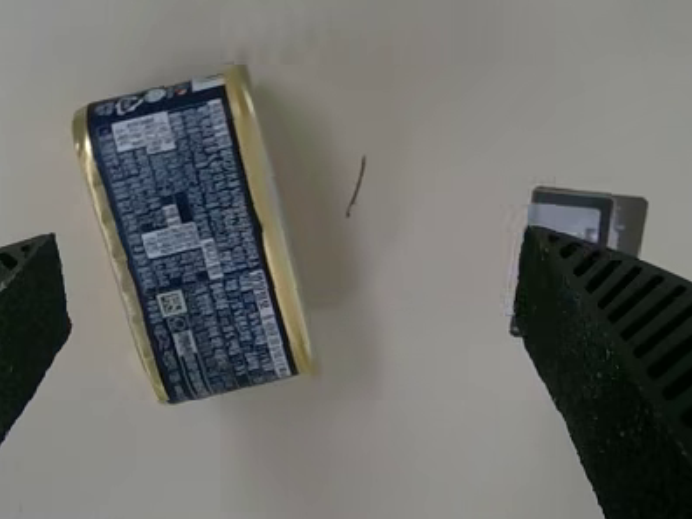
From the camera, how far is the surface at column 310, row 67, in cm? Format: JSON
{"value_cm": 24.0}
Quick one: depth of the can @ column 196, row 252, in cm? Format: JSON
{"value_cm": 19.3}
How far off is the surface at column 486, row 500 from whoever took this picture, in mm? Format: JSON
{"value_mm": 289}
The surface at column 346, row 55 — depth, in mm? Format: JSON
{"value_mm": 242}
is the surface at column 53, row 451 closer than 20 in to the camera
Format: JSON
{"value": true}
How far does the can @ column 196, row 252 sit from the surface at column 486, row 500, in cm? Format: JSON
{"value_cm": 17.4}
